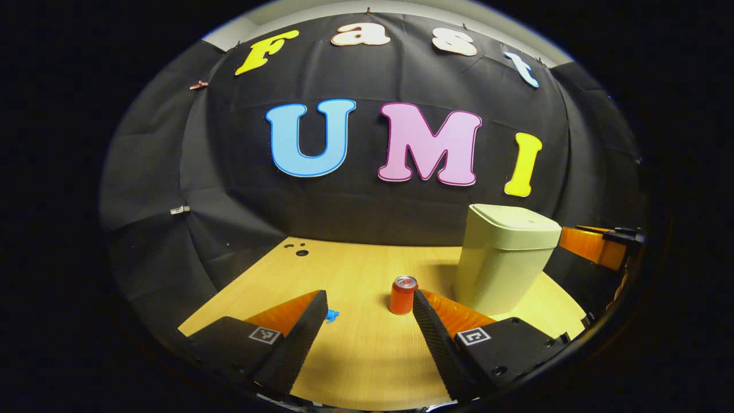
Checking: how far is the point at 454,276 from my camera right now in inches? Just the number. 21.7
The point at 443,268 and the point at 265,139: distance in inches? Just the number. 34.1
What distance is there between the point at 479,191 and the point at 454,276 in inches? Just the number. 14.0
